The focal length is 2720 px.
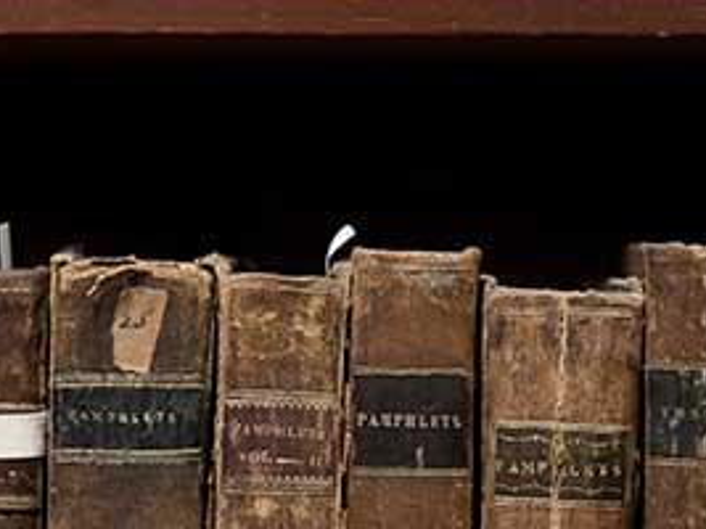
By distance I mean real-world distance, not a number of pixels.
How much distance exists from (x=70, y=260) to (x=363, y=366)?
114 mm

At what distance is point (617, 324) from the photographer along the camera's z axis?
99 centimetres

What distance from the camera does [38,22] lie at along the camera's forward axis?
3.19 ft

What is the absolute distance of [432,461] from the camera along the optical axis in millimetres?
994

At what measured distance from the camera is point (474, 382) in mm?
999

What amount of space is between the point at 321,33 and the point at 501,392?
15cm

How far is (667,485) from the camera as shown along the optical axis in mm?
991

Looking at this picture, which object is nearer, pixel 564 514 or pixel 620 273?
pixel 564 514

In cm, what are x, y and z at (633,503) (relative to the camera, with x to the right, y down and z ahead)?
(10, 9, 100)

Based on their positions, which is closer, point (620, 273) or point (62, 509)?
point (62, 509)

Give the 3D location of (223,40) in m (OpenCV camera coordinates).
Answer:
(-0.05, -0.08, 0.99)

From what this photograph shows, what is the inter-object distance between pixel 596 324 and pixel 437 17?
0.13 m

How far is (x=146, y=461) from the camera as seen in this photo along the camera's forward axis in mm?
1007

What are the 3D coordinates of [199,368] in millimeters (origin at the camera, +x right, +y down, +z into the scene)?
(-56, 38, 1006)

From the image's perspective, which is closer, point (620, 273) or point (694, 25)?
point (694, 25)

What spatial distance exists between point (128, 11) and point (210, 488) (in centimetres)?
18

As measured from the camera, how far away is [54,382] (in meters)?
1.00

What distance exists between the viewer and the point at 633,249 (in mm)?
1077

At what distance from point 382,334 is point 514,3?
0.43ft

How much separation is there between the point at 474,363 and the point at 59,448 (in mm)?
155

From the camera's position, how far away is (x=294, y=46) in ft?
3.35
